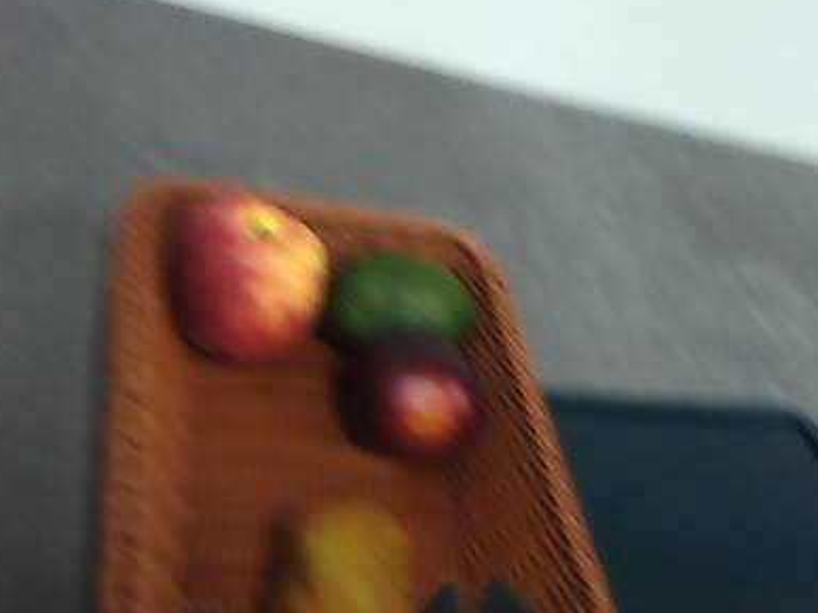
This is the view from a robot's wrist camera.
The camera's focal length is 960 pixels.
What is the longest dimension of the green fruit at pixel (389, 292) (centimeters)?
about 6.9 centimeters
